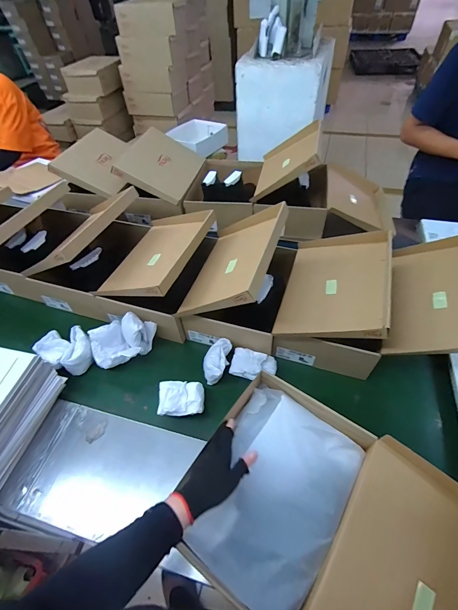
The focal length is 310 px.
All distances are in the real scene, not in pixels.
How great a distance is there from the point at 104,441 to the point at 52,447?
12.1 cm

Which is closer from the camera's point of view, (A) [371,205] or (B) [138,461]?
(B) [138,461]

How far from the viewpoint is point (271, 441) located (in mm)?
589

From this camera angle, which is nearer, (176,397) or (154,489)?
(154,489)

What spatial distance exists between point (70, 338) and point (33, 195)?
0.754 meters

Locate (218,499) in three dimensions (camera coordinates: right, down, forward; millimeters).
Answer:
(-16, 290, 456)

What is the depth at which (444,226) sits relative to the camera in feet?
3.649

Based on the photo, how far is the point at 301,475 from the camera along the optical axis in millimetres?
552

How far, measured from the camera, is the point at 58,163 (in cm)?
119.0

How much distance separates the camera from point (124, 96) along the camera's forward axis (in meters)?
2.029

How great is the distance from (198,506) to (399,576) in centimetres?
31.9

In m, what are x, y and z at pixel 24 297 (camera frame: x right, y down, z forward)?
(-0.729, -0.026, 1.092)

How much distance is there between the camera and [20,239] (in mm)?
1001

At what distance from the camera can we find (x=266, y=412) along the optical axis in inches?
24.60

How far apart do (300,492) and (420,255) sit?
67.1cm

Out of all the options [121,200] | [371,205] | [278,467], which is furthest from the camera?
[371,205]

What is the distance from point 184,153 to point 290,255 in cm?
71.3

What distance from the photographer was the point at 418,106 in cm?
120.3

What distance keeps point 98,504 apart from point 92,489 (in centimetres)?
3.2

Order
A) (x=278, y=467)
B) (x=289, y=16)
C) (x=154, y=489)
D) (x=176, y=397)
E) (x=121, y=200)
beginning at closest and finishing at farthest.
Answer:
(x=278, y=467) → (x=154, y=489) → (x=176, y=397) → (x=121, y=200) → (x=289, y=16)

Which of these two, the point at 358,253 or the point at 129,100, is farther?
the point at 129,100

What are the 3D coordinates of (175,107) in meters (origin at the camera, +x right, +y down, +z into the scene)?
(-0.349, -1.293, 2.005)

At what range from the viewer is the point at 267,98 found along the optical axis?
1.647 m
